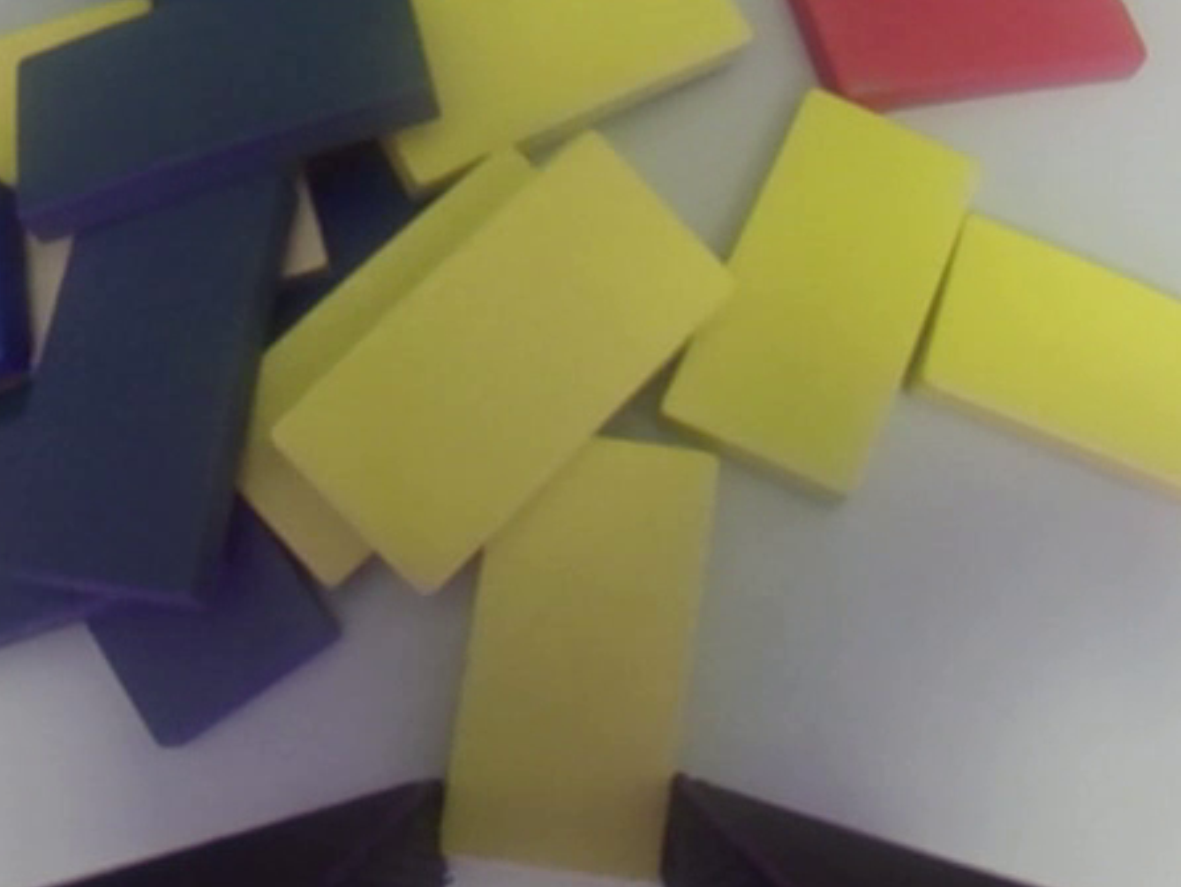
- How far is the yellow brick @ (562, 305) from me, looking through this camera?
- roughly 11.1 cm
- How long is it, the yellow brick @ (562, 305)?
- roughly 4.2 cm
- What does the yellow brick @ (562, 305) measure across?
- roughly 2.0 cm
